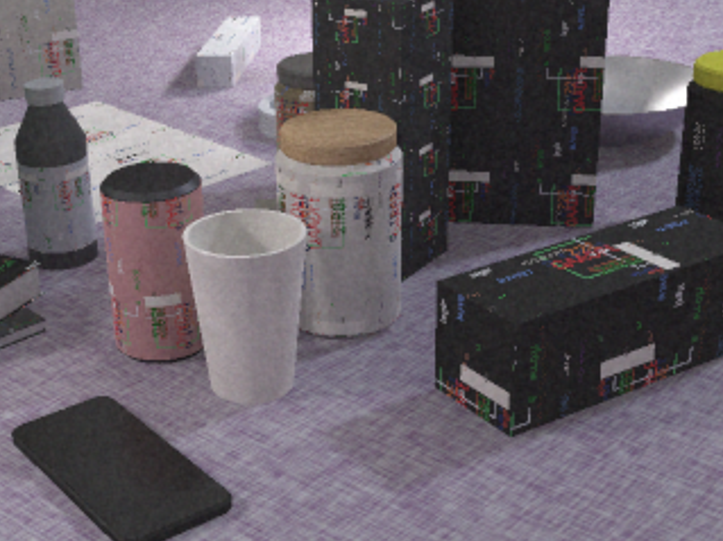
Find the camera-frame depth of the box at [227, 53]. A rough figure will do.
1395 millimeters
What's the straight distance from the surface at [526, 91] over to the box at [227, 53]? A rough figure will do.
498 millimeters
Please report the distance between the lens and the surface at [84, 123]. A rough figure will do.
1301 millimeters
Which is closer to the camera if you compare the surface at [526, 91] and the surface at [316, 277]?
the surface at [316, 277]
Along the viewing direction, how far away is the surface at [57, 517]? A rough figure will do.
675 millimeters
